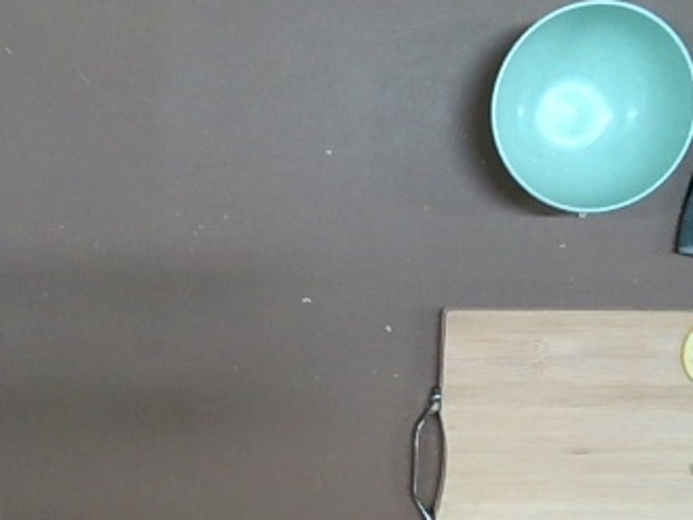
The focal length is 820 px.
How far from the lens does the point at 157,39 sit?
22.75 inches

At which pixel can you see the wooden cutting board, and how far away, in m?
[643,457], 0.616 m

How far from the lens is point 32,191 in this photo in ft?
1.917

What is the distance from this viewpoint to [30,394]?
1.969 feet

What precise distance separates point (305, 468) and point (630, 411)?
0.246 metres

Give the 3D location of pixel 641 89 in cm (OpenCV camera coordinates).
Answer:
(19.7, -11.3, 57.4)

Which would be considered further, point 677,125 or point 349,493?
point 349,493

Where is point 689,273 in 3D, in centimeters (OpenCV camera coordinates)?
(25.0, 1.1, 61.6)

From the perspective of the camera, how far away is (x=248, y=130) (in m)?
0.588

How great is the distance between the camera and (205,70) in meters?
0.582

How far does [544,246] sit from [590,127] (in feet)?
0.288

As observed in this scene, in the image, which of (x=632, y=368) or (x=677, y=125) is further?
(x=632, y=368)

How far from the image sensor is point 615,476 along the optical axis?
2.024 ft

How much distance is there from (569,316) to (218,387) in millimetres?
263

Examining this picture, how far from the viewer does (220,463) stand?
61.3cm

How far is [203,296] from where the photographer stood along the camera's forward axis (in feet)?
1.965

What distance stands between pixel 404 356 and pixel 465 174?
0.139m
